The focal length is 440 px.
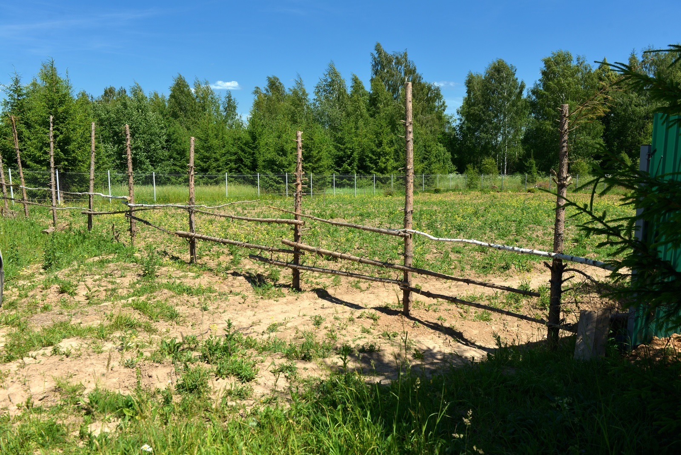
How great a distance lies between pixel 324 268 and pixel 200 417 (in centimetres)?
467

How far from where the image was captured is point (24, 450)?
2992 mm

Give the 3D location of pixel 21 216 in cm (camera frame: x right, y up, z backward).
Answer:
(-972, 34, -1356)

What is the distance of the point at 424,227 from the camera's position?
42.1ft

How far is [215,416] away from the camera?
320 cm

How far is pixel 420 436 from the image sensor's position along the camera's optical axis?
2.89 metres

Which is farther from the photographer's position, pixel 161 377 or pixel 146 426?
pixel 161 377

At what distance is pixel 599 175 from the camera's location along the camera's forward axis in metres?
2.67

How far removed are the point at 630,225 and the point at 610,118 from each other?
44.8 m

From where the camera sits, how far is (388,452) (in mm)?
2734

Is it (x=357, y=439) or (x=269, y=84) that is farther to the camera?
(x=269, y=84)

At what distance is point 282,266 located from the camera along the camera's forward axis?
7625 mm

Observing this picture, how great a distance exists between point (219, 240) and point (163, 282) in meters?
1.29

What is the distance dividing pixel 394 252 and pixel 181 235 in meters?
4.43

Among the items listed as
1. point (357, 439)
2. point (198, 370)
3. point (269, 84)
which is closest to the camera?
point (357, 439)

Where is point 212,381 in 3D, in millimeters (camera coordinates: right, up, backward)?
(-1139, -1361, -3943)

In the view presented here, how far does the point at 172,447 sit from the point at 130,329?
3145 mm

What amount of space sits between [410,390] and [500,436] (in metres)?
0.64

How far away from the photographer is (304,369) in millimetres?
4566

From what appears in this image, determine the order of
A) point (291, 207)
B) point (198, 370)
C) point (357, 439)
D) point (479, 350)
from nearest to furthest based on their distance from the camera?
point (357, 439), point (198, 370), point (479, 350), point (291, 207)

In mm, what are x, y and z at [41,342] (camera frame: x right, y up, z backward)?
(-3374, -1294, -5016)

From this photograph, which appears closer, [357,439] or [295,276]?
[357,439]

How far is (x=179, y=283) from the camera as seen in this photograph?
7.33 m
